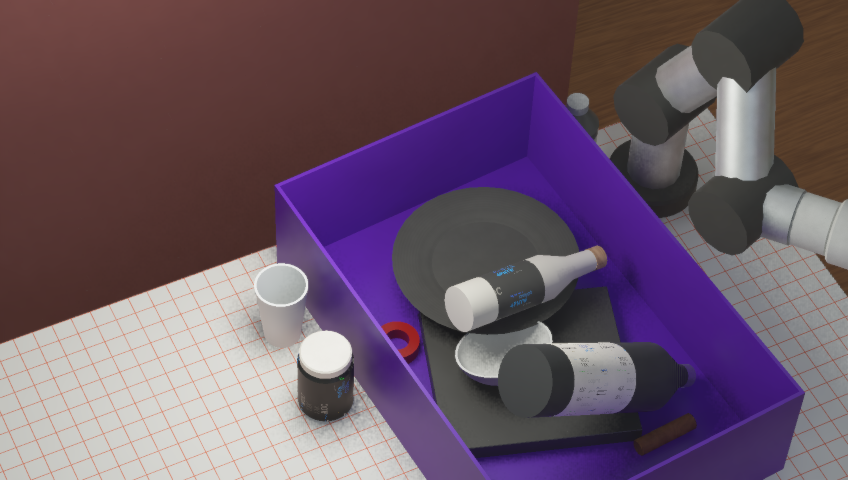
Relative to the camera, the jar at [325, 376] sits at a depth of 284 cm.
The depth at the cylinder at [664, 434] is 289 cm.
Judging by eye, the cup at [281, 303] is 299 cm from the camera.
The plate at [477, 248] and the cylinder at [664, 434] sit about 36 cm from each other.
Judging by eye, the spot at [304, 138] is 353 cm from the camera.
